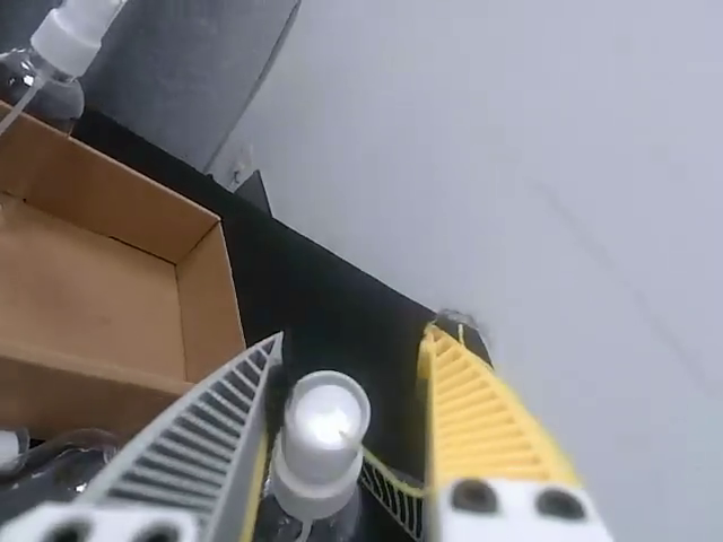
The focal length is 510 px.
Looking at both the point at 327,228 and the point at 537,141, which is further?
the point at 327,228

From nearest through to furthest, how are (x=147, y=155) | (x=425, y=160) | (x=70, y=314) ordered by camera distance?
(x=70, y=314) < (x=147, y=155) < (x=425, y=160)

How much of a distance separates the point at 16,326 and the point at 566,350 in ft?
2.152

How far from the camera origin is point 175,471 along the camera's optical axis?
0.081 m

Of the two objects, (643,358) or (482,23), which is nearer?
(643,358)

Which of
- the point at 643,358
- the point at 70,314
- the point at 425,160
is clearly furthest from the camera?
the point at 425,160

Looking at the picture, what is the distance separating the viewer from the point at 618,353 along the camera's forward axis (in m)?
0.663

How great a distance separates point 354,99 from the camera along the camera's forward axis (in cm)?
125.0

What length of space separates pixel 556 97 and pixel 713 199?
11.85 inches

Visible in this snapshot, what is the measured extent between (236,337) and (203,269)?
74 mm

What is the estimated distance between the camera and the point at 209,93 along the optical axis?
2.090 feet

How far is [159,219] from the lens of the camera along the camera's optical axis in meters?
0.341

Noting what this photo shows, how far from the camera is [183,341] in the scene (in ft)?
1.061

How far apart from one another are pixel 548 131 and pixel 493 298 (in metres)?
0.285

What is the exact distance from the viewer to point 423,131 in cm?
104.0

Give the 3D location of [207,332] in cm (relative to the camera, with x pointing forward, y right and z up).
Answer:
(31.2, -8.7, -4.1)

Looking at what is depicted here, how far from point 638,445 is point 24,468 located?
0.652 meters

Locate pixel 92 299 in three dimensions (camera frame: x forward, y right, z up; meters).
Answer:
(0.293, -0.147, -0.020)

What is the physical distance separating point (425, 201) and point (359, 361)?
0.551 metres

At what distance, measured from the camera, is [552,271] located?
29.62 inches

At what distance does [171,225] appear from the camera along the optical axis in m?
0.346

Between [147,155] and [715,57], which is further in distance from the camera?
[715,57]

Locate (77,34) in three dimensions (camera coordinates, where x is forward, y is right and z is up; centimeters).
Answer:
(23.2, -12.3, 10.4)
